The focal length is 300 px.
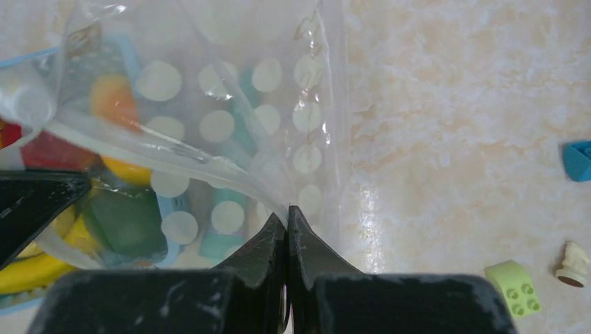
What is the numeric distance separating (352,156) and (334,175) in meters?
0.030

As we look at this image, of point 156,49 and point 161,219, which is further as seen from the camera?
point 156,49

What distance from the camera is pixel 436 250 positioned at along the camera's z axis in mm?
326

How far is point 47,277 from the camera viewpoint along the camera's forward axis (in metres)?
0.293

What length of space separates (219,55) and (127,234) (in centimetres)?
21.2

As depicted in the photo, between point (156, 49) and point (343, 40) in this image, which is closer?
point (156, 49)

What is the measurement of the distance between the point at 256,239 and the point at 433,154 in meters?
0.291

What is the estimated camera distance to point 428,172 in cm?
33.3

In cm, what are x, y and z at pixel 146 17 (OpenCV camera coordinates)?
(-16.9, -17.2, 33.7)

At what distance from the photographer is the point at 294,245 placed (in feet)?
0.308

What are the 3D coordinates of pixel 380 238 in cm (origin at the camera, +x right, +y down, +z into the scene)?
(9.2, 7.5, 32.8)

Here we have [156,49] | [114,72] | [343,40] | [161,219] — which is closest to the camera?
[161,219]

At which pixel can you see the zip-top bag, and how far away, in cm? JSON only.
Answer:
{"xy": [230, 104], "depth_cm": 32.5}

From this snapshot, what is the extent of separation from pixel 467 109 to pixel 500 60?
7.0cm

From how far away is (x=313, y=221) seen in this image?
32.3cm

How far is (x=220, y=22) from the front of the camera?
0.346 meters

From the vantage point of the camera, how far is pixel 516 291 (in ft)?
0.983

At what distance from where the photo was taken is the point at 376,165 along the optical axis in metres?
0.334
